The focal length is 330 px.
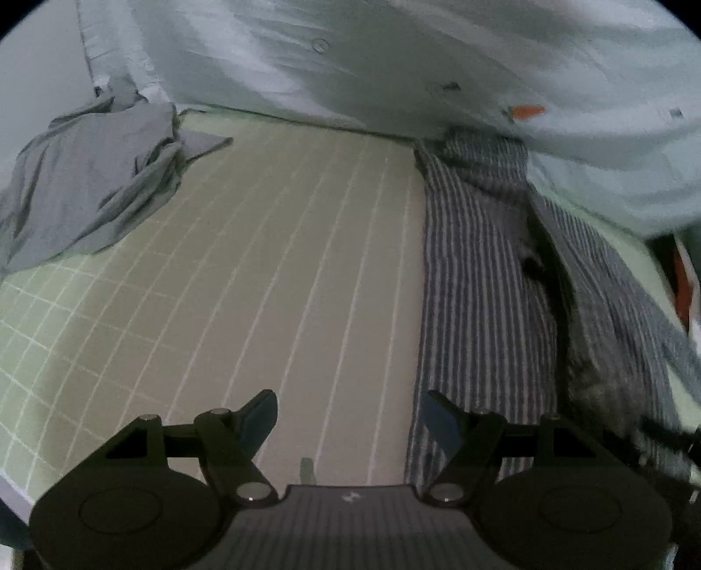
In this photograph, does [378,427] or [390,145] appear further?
[390,145]

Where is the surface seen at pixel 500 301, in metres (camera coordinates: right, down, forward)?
(0.149, -0.011, 0.305)

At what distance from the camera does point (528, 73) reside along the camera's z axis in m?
0.33

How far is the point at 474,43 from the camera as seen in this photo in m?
0.31

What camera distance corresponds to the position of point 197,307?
28.6 centimetres

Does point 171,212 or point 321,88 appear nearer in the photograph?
point 171,212

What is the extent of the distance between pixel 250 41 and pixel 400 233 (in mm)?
424

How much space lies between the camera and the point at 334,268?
33.9 centimetres

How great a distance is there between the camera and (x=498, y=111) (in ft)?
1.34

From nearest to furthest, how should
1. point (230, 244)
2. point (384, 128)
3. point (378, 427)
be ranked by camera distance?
1. point (378, 427)
2. point (230, 244)
3. point (384, 128)

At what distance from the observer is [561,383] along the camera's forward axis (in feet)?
0.89

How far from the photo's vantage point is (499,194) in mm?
445

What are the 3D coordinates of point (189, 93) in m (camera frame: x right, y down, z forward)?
(-0.329, -0.440, 0.486)

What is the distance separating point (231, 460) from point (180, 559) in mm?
34

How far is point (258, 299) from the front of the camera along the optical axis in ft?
0.99

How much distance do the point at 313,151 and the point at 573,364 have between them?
46.8 centimetres

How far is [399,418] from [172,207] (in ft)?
1.19

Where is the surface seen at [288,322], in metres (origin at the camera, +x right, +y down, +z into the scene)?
(-0.059, 0.010, 0.293)

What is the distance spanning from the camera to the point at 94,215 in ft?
0.97

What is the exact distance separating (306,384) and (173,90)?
0.66m

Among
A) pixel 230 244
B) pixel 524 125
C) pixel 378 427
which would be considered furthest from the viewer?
pixel 524 125

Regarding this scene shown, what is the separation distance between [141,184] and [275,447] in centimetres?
35.0

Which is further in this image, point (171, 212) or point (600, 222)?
point (600, 222)
